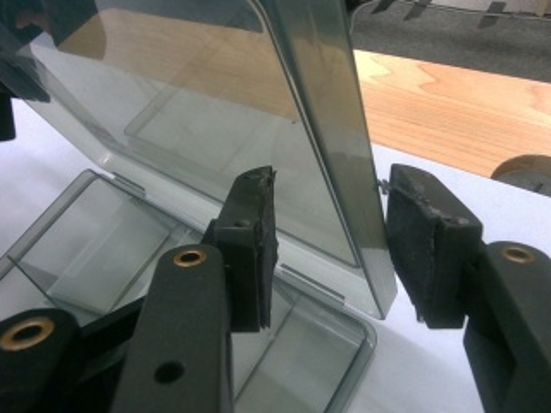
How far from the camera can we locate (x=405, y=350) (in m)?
0.16

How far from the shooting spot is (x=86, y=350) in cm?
6.5

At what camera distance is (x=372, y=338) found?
5.22 inches

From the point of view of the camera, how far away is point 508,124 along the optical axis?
9.03 inches

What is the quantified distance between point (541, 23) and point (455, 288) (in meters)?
1.49

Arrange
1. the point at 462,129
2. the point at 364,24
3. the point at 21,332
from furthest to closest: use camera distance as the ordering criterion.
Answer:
the point at 364,24, the point at 462,129, the point at 21,332

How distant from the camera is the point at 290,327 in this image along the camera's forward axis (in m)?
0.18

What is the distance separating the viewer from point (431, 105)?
10.13 inches

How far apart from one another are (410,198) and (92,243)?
6.75 inches

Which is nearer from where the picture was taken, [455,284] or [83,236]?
[455,284]

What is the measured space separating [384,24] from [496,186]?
1.44 m

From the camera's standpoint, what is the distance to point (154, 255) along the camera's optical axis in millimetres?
237

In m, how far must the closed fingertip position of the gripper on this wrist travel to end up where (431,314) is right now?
0.04

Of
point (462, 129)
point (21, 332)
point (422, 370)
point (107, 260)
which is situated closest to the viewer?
point (21, 332)

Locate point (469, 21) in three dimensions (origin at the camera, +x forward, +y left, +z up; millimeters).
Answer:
(1267, -686, 656)

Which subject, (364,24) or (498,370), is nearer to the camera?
(498,370)

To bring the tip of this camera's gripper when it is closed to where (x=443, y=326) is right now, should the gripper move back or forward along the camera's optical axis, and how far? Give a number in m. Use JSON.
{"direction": "back", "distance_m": 0.030}

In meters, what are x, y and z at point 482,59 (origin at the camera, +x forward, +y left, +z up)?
(1.154, -0.671, 0.476)

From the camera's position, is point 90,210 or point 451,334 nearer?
point 451,334

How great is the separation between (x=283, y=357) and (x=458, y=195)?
123 millimetres

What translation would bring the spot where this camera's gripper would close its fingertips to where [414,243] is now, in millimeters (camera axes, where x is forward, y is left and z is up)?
(-26, -15, -2)

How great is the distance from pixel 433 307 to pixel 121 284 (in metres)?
0.19

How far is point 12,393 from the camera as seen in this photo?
49mm

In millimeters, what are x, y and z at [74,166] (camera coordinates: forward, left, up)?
(316, 162, 33)

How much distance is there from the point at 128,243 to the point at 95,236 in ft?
0.07

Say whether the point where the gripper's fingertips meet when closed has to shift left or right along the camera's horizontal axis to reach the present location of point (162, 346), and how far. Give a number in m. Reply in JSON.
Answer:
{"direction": "left", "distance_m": 0.033}

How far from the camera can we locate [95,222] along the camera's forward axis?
0.25 m
